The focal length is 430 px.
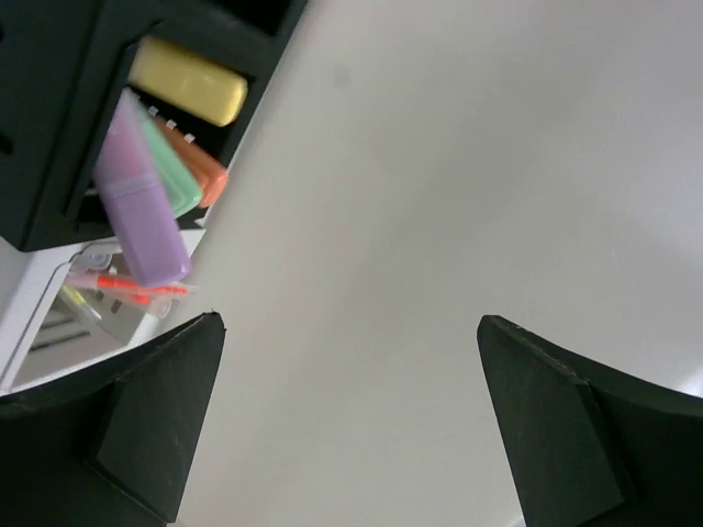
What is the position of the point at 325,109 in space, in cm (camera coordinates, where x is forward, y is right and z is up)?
(46.1, -2.4, 16.3)

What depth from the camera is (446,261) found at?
0.457 meters

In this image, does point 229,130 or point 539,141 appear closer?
point 229,130

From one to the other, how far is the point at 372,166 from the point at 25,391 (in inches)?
16.03

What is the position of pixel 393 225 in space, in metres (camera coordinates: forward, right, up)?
(0.466, 0.049, 0.039)

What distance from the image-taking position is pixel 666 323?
0.400m

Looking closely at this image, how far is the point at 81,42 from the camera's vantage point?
125 millimetres

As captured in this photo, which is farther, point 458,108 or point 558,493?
point 458,108

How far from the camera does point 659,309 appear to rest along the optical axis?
400 millimetres

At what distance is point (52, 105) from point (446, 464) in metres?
0.523

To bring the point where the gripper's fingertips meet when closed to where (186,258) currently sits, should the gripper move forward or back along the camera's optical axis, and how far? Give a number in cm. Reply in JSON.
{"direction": "forward", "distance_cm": 3.5}

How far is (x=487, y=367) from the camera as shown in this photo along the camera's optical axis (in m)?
0.140

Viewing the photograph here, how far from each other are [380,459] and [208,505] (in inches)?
12.52

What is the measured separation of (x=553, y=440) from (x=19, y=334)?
196 millimetres

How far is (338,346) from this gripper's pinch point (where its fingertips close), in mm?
384

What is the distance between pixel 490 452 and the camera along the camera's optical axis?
1.610ft

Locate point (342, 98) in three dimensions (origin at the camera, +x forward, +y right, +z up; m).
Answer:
(0.453, -0.006, 0.172)

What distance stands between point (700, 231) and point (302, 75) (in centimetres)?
40.6

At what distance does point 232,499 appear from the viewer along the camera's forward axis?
649 millimetres

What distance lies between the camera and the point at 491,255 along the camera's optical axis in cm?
43.9

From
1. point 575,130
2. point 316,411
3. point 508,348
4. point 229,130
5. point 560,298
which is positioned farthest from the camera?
point 316,411

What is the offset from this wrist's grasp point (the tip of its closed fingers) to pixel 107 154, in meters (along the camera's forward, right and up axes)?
(0.011, -0.090, 0.061)

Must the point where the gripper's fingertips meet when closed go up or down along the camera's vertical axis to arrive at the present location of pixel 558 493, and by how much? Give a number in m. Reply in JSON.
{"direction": "down", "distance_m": 0.029}

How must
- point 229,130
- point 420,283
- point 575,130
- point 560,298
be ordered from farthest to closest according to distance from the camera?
1. point 420,283
2. point 560,298
3. point 575,130
4. point 229,130

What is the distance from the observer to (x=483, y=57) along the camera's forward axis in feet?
1.312

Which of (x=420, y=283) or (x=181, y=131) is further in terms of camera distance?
(x=420, y=283)

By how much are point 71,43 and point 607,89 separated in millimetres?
405
